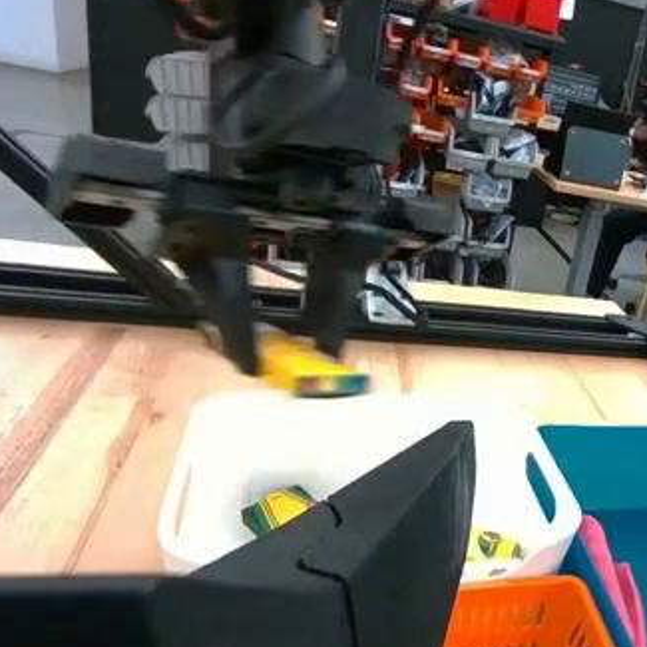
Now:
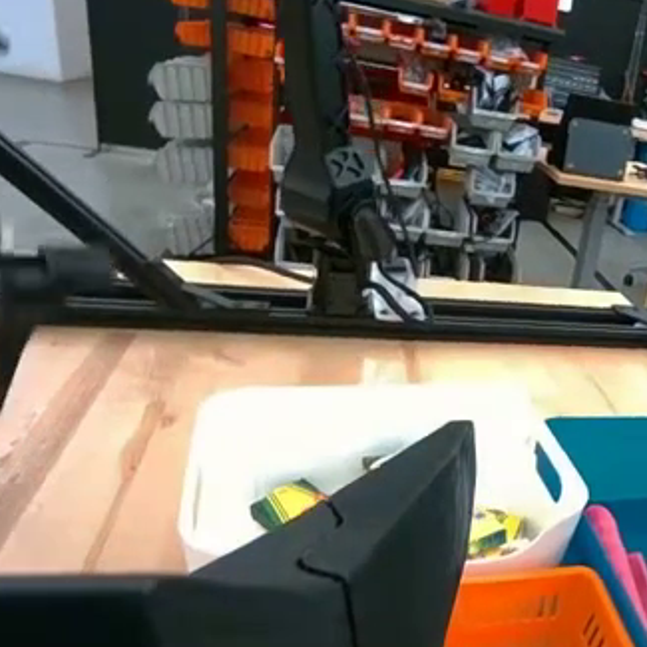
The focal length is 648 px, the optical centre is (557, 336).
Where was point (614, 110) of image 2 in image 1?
[612, 119]
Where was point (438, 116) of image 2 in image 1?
[437, 119]
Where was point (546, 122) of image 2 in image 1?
[544, 129]
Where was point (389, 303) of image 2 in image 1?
[383, 305]
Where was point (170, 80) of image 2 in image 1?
[168, 74]
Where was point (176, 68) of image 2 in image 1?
[174, 63]
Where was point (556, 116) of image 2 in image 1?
[554, 123]
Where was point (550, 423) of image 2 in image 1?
[542, 430]
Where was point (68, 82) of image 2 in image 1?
[65, 73]
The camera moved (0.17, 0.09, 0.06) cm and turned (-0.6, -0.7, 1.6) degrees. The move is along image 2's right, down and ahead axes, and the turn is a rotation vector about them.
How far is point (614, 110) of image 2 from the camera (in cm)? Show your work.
Same point in image 1: (612, 119)
Lens distortion: small
Corrected for the turn = (612, 119) rotated by (0.6, 0.7, -1.6) degrees = (614, 110)
Parallax in x = 614 - 614 = 0 px, too small to triangulate
Estimated depth ≈ 222.6 cm
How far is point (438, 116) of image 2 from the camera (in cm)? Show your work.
Same point in image 1: (437, 119)
Lens distortion: small
Corrected for the turn = (437, 119) rotated by (0.6, 0.7, -1.6) degrees = (439, 115)
Parallax in x = 439 - 438 = 1 px, too small to triangulate
Estimated depth ≈ 213.7 cm
